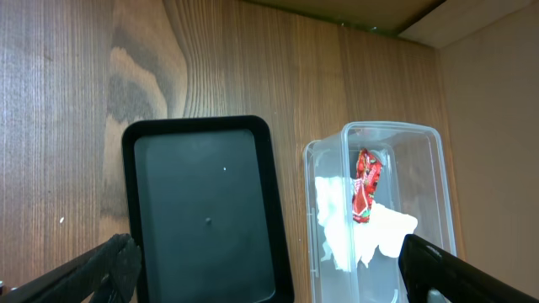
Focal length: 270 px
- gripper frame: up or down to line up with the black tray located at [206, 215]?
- down
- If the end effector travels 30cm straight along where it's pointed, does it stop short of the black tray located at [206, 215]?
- no
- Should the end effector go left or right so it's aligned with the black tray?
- left
